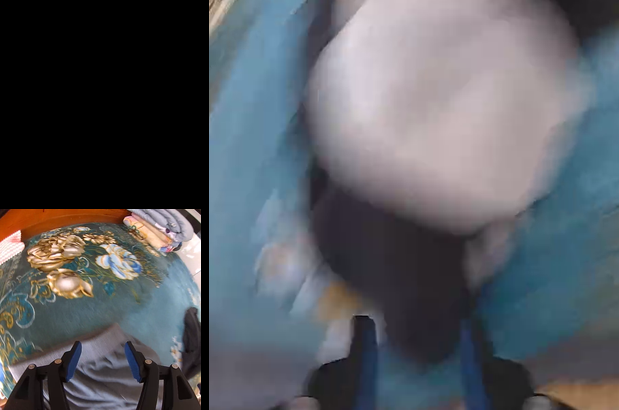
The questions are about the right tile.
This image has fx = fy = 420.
<question>From where this photo was taken, how far away is point 246,388?</question>
<answer>12.8 inches</answer>
<question>does point 404,402 sit further than 17 inches away from the lens</question>
<answer>No</answer>
<question>What distance separates point 553,258 from the camera?</question>
<answer>8.8 inches</answer>
<question>Are the camera and point 282,192 separated by more than 40 inches?</question>
<answer>No</answer>
<question>How far back from the lens is point 566,160?</question>
<answer>9.3 inches</answer>
<question>Depth reading at point 595,270?</question>
<answer>8.2 inches</answer>
